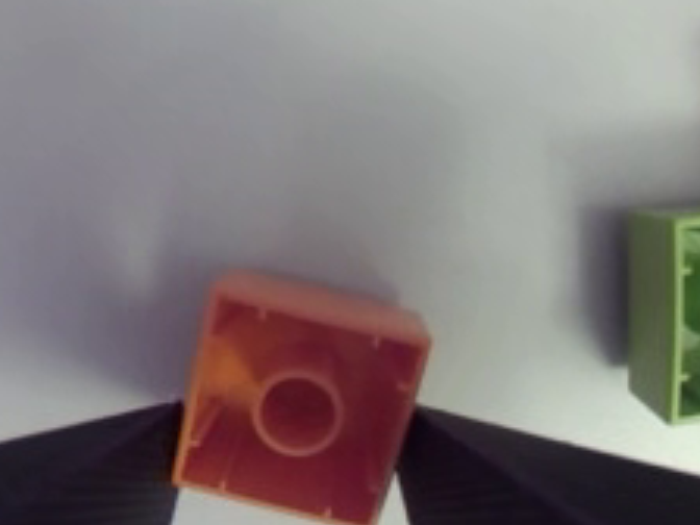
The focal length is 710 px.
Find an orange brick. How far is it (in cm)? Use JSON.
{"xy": [310, 351], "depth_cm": 10.3}
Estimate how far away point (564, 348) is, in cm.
11.7
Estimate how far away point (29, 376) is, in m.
0.13
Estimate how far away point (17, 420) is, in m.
0.13
